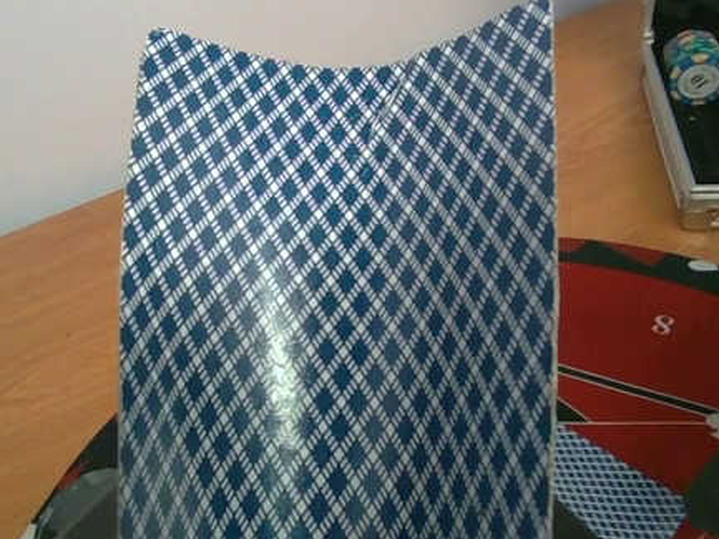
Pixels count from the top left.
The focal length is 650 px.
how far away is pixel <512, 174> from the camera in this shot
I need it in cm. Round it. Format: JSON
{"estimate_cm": 7}

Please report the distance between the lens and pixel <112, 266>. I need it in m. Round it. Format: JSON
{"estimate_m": 0.49}

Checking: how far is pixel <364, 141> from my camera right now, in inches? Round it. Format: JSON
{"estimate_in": 3}

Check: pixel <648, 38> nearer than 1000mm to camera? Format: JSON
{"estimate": true}

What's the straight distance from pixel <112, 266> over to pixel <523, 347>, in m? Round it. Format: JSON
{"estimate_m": 0.47}

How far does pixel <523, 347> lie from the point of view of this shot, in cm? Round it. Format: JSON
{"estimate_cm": 7}

